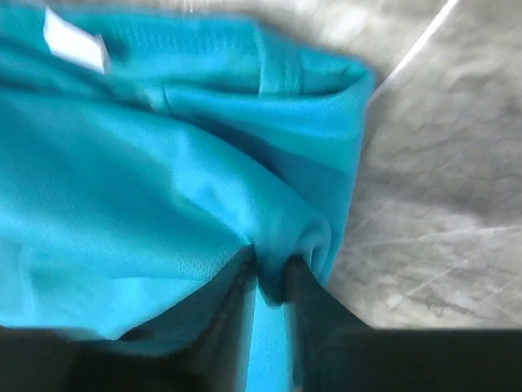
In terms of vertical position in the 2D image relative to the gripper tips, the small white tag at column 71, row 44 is further up.
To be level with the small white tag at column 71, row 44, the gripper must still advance 0.069 m.
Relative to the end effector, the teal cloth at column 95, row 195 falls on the left.
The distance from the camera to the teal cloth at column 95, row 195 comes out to 0.151 m.
